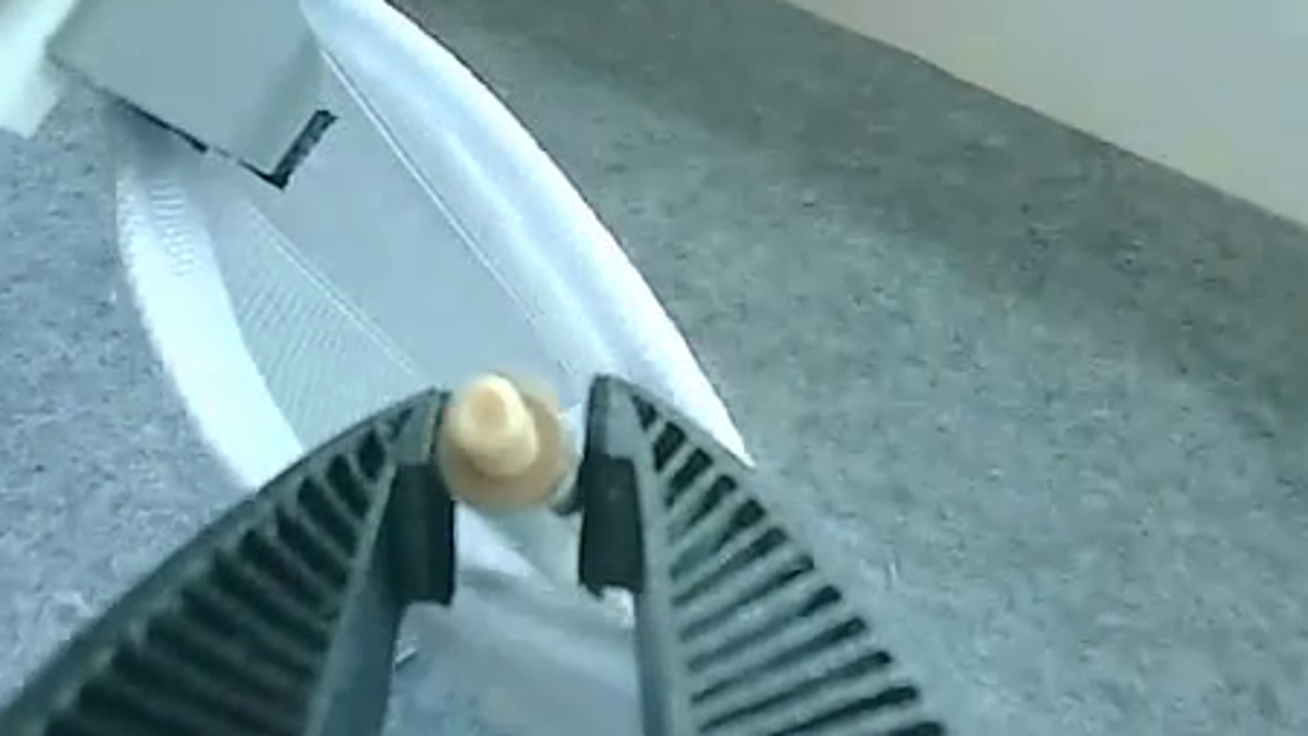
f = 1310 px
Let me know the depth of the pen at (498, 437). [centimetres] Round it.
12 cm.
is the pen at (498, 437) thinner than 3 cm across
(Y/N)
Y.
